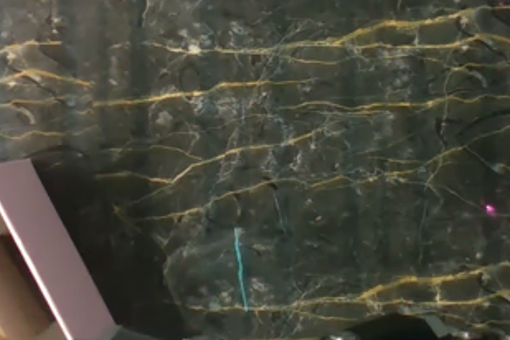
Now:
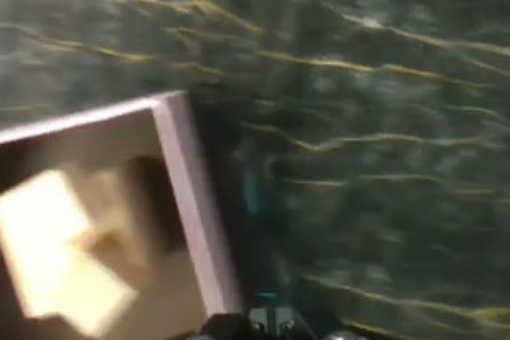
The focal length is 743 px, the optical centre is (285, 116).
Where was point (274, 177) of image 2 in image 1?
[138, 219]
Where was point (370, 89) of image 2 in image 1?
[208, 111]
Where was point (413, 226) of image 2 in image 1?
[283, 229]
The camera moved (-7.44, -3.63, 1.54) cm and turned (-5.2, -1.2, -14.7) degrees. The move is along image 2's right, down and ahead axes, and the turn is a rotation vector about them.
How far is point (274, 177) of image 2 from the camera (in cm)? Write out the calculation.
Same point in image 1: (138, 219)
Lens distortion: small
Without the rotation = (138, 219) rotated by (5.2, 1.2, 14.7) degrees = (142, 113)
Disparity in x = 142 − 274 = -132 px
Pixels from centre = 142 − 285 = -143 px
Depth = (focal length × move right − pixels from centre × move ahead) / disparity = (743 × (-7.44) − (-143) × 1.54) / (-132) = (-5527.92 − (-220.22)) / (-132) = -5307.7 / (-132) = 40.2 cm
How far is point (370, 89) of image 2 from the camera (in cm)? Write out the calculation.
Same point in image 1: (208, 111)
Lens distortion: small
Without the rotation = (208, 111) rotated by (5.2, 1.2, 14.7) degrees = (236, 27)
Disparity in x = 236 − 370 = -134 px
Pixels from centre = 236 − 285 = -49 px
Depth = (focal length × move right − pixels from centre × move ahead) / disparity = (743 × (-7.44) − (-49) × 1.54) / (-134) = (-5527.92 − (-75.46)) / (-134) = -5452.46 / (-134) = 40.7 cm
